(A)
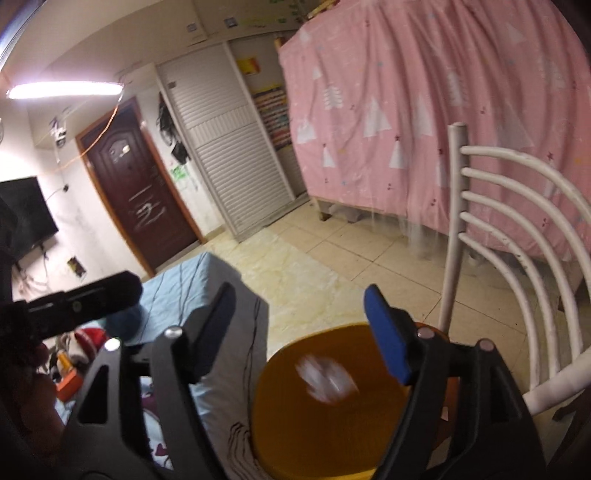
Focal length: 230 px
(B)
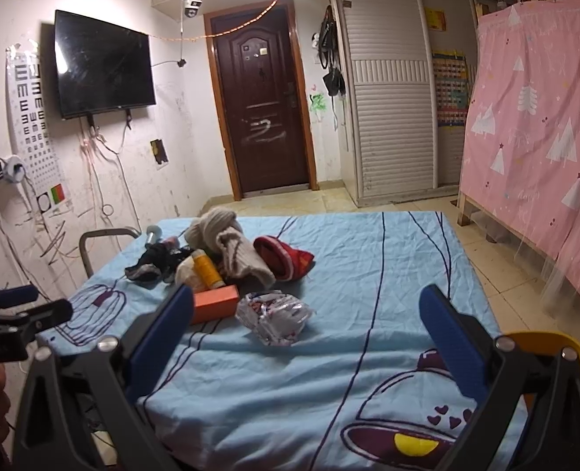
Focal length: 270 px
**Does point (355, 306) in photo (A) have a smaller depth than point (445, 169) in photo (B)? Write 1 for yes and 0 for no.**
1

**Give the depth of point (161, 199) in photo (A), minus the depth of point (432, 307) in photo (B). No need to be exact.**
2.2 m.

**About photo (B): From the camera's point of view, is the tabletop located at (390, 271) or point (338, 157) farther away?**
Point (338, 157).

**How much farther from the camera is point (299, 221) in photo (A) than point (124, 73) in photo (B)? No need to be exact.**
1.0 m.

